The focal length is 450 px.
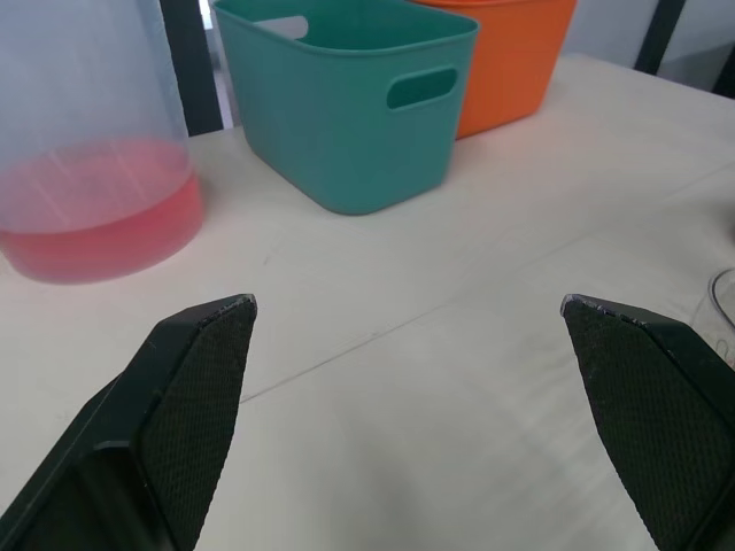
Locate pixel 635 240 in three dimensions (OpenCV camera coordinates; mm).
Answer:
(235, -32, 402)

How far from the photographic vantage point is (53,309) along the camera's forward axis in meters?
0.326

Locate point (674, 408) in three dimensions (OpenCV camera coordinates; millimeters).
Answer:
(45, 20, 67)

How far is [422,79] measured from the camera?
39.9cm

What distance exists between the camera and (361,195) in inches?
16.39

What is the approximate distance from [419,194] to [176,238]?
9.17 inches

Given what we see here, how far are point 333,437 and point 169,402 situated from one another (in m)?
0.200

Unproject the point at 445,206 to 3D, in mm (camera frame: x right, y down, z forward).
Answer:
(71, -68, 444)

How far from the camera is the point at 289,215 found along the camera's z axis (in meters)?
0.427

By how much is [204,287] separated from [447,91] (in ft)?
0.892

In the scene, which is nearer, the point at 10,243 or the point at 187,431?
the point at 187,431

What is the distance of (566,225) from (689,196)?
6.25 inches

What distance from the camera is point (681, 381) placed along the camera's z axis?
0.066 m

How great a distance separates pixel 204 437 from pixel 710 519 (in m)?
0.074

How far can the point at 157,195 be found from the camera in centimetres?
36.9

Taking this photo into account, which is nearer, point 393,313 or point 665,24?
point 393,313

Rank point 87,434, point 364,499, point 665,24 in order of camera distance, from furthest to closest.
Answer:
point 665,24, point 364,499, point 87,434

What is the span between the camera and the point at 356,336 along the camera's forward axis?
1.012 ft

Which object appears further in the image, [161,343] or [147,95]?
[147,95]

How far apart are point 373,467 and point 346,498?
0.071 feet

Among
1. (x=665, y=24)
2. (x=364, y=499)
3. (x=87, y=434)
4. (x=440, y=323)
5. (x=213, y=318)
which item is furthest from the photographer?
(x=665, y=24)

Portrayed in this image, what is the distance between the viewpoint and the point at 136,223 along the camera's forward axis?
358mm

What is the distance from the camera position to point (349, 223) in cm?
41.8
